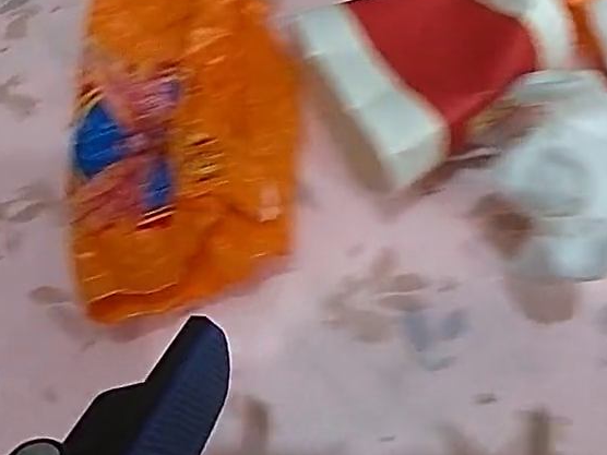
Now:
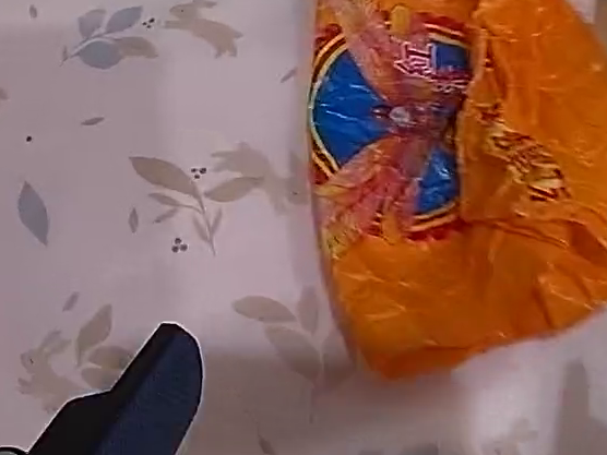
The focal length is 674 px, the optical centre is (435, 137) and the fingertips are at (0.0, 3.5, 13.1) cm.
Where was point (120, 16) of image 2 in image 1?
out of view
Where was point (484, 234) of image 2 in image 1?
[176, 216]
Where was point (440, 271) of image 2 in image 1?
[154, 248]
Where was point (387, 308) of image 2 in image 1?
[95, 274]
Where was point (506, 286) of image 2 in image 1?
[184, 251]
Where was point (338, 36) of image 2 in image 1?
[94, 90]
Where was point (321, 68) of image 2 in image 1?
[81, 116]
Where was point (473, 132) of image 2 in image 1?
[179, 144]
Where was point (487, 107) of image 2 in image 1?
[188, 124]
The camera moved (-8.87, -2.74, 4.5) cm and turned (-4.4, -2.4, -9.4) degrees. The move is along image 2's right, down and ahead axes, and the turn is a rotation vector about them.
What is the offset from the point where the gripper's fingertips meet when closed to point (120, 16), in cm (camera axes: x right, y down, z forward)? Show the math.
Match in image 1: out of view, so can't triangulate
Depth ≈ 20.5 cm
Right of the camera ≈ -10.5 cm
Down from the camera ≈ -4.0 cm
From the fingertips = (right, down, depth) − fingertips = (-10.5, -4.0, 20.5) − (0.0, 3.5, 13.1) = (-10.5, -7.5, 7.4) cm
Between the fingers? no
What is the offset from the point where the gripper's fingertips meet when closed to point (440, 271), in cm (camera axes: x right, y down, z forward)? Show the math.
Match in image 1: (154, 248)
Lens distortion: too large to triangulate
Depth ≈ 16.2 cm
Right of the camera = (x − centre x) × depth / focal length = (440 − 435) × 16.2 / 674 = 0.1 cm
Down from the camera = (y − centre y) × depth / focal length = (271 − 137) × 16.2 / 674 = 3.2 cm
From the fingertips = (right, down, depth) − fingertips = (0.1, 3.2, 16.2) − (0.0, 3.5, 13.1) = (0.1, -0.3, 3.1) cm
Between the fingers? no
